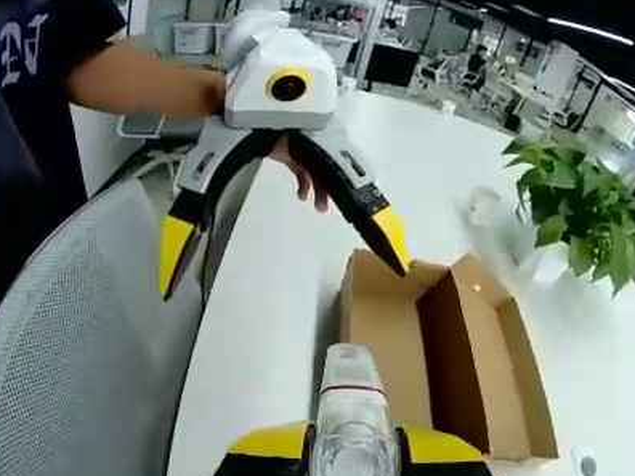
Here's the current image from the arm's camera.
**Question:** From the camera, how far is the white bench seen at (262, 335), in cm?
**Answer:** 44.3

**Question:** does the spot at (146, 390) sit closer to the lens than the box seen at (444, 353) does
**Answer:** yep

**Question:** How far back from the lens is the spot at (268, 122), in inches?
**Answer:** 8.8

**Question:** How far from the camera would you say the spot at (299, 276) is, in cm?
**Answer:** 53.9

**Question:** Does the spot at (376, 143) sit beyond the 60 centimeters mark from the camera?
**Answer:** yep

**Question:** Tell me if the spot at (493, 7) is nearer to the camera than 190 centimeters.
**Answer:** nope

